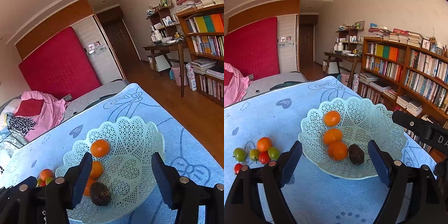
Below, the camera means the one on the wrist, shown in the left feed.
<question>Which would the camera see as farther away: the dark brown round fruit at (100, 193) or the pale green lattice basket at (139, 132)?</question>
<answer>The pale green lattice basket.</answer>
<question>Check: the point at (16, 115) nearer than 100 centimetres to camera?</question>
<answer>No.</answer>
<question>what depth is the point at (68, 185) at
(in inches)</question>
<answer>2.8 inches.</answer>
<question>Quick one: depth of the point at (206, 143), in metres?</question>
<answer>0.872 metres.</answer>
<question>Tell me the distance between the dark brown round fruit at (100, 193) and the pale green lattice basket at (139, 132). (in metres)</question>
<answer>0.133 metres.</answer>
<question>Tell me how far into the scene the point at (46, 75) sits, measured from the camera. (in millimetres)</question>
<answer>2943 millimetres.</answer>
